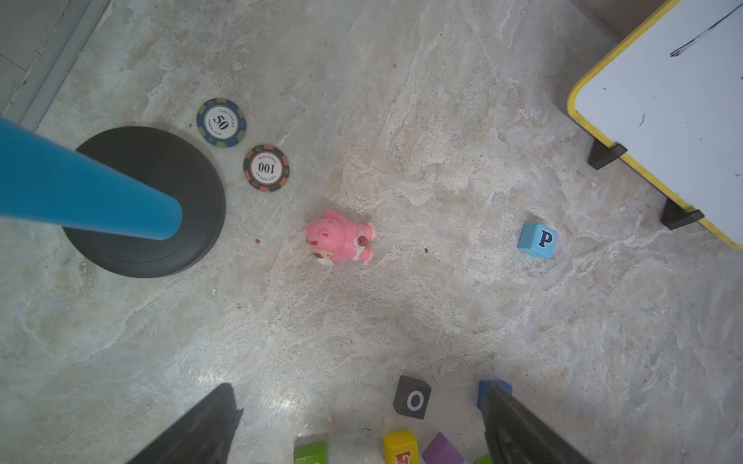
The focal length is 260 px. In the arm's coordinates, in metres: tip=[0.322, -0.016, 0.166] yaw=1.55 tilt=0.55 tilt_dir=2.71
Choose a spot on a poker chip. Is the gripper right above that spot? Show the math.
Poker chip: pixel (220, 120)
Spot straight below the gripper: (322, 306)
Offset right in the picture ≈ -0.088 m
Offset up in the picture ≈ 0.155 m
Picture right, in the arm's axes = (cos(yaw), sin(yaw)) = (cos(1.55), sin(1.55)) = (0.021, 1.000)
Picture up, in the arm's axes = (-sin(yaw), cos(yaw)) = (-1.000, 0.021)
Move = offset right × picture right + offset up × picture up = -0.088 × (0.021, 1.000) + 0.155 × (-1.000, 0.021) = (-0.157, -0.085) m
Target = tip + move = (0.322, -0.016) + (-0.157, -0.085) = (0.165, -0.101) m
Length of the move = √((-0.157)² + (-0.085)²) = 0.179 m
Lined up (within 0.02 m)? 0.179 ≥ 0.02, so no
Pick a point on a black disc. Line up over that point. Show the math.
Black disc: pixel (148, 153)
Spot straight below the gripper: (322, 306)
Offset right in the picture ≈ -0.136 m
Offset up in the picture ≈ 0.119 m
Picture right, in the arm's axes = (cos(yaw), sin(yaw)) = (cos(1.55), sin(1.55)) = (0.021, 1.000)
Picture up, in the arm's axes = (-sin(yaw), cos(yaw)) = (-1.000, 0.021)
Move = offset right × picture right + offset up × picture up = -0.136 × (0.021, 1.000) + 0.119 × (-1.000, 0.021) = (-0.122, -0.134) m
Target = tip + move = (0.322, -0.016) + (-0.122, -0.134) = (0.200, -0.150) m
Length of the move = √((-0.122)² + (-0.134)²) = 0.181 m
Already lined up (within 0.02 m)? 0.181 ≥ 0.02, so no
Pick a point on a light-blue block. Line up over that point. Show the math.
Light-blue block: pixel (538, 240)
Spot straight below the gripper: (322, 306)
Offset right in the picture ≈ 0.224 m
Offset up in the picture ≈ 0.060 m
Picture right, in the arm's axes = (cos(yaw), sin(yaw)) = (cos(1.55), sin(1.55)) = (0.021, 1.000)
Picture up, in the arm's axes = (-sin(yaw), cos(yaw)) = (-1.000, 0.021)
Move = offset right × picture right + offset up × picture up = 0.224 × (0.021, 1.000) + 0.060 × (-1.000, 0.021) = (-0.055, 0.225) m
Target = tip + move = (0.322, -0.016) + (-0.055, 0.225) = (0.267, 0.209) m
Length of the move = √((-0.055)² + 0.225²) = 0.232 m
Already lined up (within 0.02 m)? 0.232 ≥ 0.02, so no
